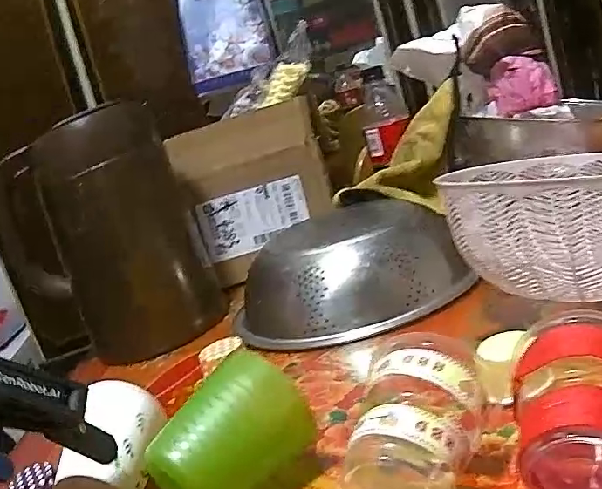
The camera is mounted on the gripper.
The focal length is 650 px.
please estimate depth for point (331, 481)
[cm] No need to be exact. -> roughly 35 centimetres
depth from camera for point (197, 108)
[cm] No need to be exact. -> roughly 120 centimetres
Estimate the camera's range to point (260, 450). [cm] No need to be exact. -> roughly 34 centimetres
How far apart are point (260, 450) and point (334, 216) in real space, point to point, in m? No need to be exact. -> roughly 0.36 metres
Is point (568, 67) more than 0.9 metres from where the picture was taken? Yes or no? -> yes
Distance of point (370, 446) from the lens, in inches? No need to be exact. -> roughly 11 inches
